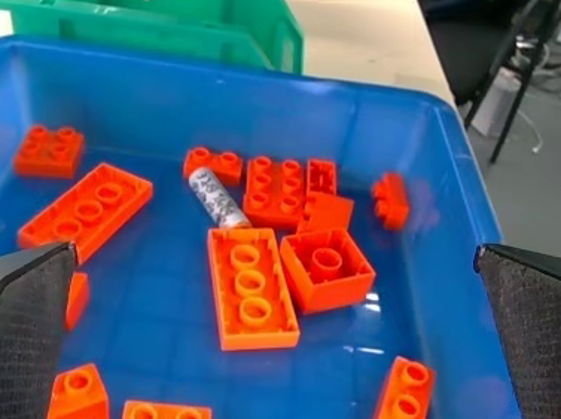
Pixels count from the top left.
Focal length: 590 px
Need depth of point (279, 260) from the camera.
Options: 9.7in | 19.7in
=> 9.7in
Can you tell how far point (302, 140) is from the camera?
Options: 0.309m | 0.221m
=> 0.309m
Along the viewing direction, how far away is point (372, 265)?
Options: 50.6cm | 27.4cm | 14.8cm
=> 27.4cm
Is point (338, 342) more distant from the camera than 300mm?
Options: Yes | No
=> No
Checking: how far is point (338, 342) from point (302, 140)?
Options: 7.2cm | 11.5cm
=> 11.5cm
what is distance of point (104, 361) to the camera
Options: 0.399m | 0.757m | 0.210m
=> 0.210m
